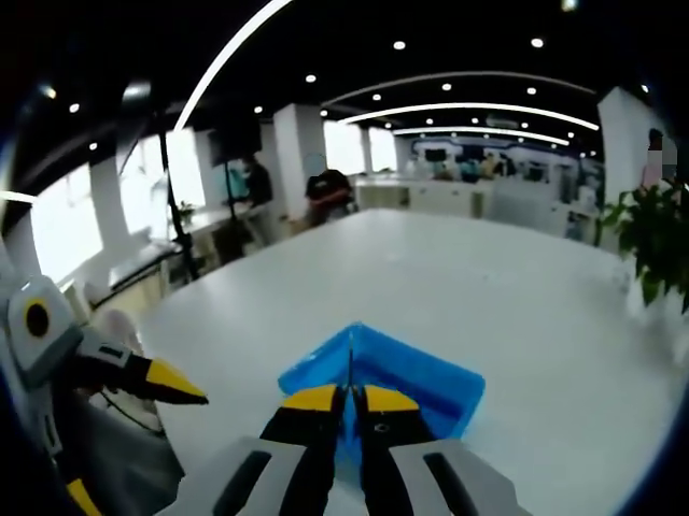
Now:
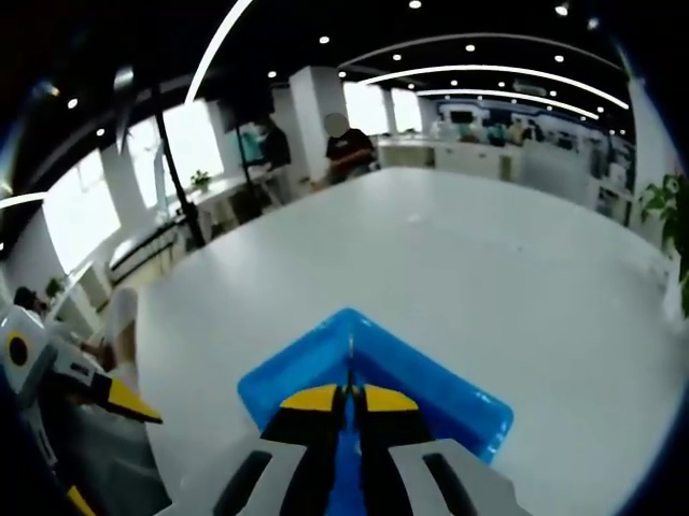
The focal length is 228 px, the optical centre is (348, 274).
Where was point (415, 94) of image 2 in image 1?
[391, 133]
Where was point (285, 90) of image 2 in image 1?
[270, 127]
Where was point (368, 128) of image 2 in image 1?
[346, 168]
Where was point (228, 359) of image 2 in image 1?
[246, 372]
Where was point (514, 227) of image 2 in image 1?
[480, 258]
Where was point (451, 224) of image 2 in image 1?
[426, 259]
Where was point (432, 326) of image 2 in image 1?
[415, 338]
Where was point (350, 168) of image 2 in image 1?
[329, 208]
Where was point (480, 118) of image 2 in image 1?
[454, 155]
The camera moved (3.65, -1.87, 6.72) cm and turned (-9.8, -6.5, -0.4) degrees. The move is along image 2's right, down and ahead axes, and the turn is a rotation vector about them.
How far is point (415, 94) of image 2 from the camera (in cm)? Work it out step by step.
Match in image 1: (391, 133)
Lens distortion: too large to triangulate
Estimated depth ≈ 413.6 cm
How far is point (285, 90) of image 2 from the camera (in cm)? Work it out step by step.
Match in image 1: (270, 127)
Lens distortion: too large to triangulate
Estimated depth ≈ 304.7 cm
